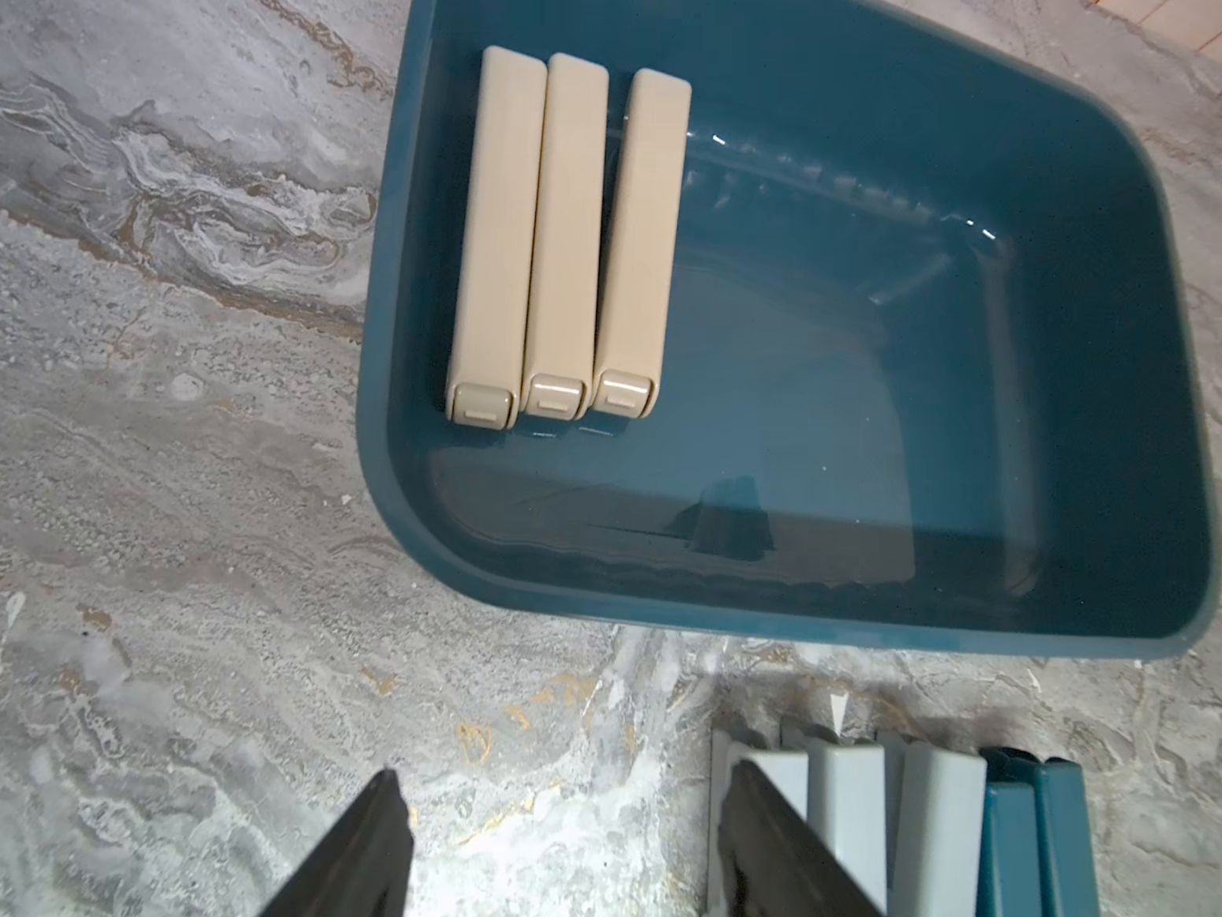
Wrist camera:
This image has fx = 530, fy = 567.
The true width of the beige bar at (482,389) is 0.025 metres.
